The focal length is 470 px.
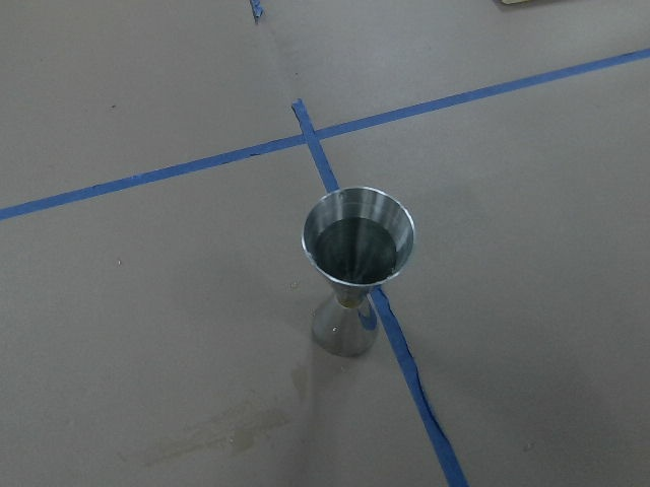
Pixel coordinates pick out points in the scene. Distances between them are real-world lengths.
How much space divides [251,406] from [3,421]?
14.3 centimetres

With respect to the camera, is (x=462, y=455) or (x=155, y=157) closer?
(x=462, y=455)

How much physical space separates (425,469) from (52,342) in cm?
23.6

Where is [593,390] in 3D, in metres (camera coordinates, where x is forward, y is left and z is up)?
(0.282, -0.160, -0.086)

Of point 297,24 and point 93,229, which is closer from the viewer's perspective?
point 93,229

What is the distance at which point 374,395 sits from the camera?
0.916 feet

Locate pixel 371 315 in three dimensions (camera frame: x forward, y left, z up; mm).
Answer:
(299, -29, -44)

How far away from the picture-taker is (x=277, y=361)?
288mm

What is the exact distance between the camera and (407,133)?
377 mm

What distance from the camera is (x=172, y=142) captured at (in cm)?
37.1

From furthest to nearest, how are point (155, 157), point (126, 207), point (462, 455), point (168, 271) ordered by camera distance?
1. point (155, 157)
2. point (126, 207)
3. point (168, 271)
4. point (462, 455)

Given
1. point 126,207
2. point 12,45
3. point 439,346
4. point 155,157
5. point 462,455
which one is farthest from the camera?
point 12,45

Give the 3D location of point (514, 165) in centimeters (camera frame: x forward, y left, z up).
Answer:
(36.3, -14.5, 6.2)

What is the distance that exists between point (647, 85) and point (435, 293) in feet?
0.933

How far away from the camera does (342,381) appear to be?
28.3 centimetres

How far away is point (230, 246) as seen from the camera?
0.327 metres

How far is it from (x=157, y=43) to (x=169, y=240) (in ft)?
0.684

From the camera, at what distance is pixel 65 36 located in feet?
1.406

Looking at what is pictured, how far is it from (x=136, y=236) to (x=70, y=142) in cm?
10.9

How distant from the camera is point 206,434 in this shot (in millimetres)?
268

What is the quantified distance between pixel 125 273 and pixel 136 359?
0.061 metres

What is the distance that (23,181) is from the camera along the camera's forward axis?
351 millimetres
